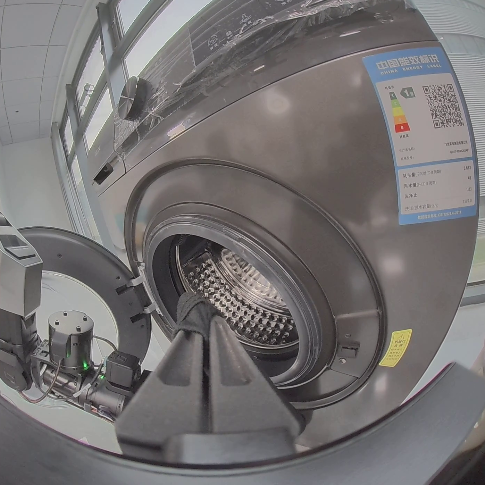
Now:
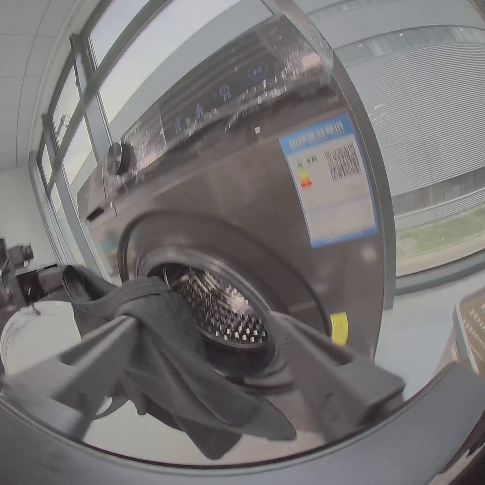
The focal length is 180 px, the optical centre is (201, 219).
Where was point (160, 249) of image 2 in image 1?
[175, 216]
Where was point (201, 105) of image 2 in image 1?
[248, 15]
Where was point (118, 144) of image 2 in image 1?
[134, 81]
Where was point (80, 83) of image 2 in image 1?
[105, 51]
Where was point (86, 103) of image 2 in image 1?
[111, 72]
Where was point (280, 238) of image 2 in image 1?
[355, 206]
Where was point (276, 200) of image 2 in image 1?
[358, 145]
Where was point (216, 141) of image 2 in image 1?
[270, 57]
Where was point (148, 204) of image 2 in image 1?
[163, 153]
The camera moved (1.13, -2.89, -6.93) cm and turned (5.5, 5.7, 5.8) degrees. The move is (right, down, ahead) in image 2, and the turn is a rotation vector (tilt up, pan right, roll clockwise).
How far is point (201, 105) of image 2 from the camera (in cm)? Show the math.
In image 1: (248, 15)
Lens distortion: too large to triangulate
Depth by eye ≈ 17.7 cm
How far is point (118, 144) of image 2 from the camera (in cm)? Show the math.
In image 1: (134, 81)
Lens distortion: too large to triangulate
Depth by eye ≈ 26.8 cm
